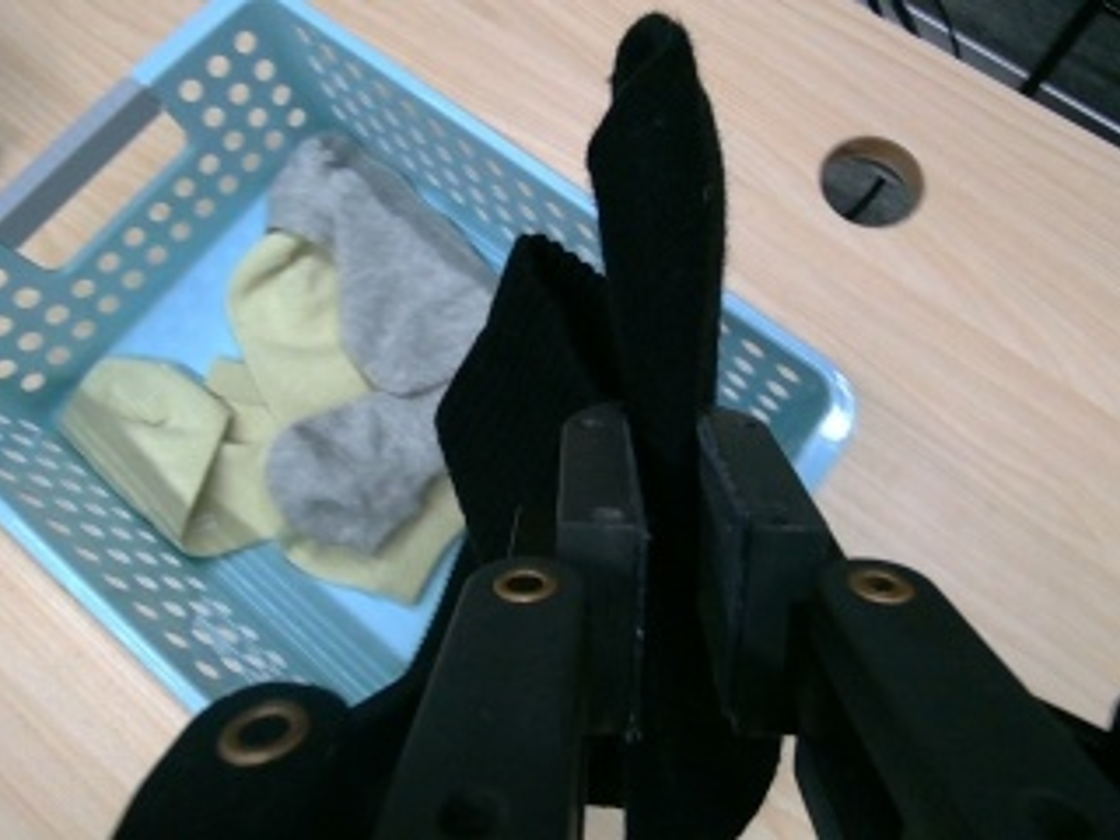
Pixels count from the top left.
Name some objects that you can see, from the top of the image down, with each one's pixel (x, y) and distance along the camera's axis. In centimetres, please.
1. gray sock: [414, 292]; 33.9 cm
2. light green sock: [285, 299]; 34.6 cm
3. light green sock: [152, 428]; 32.8 cm
4. gray sock: [355, 474]; 29.8 cm

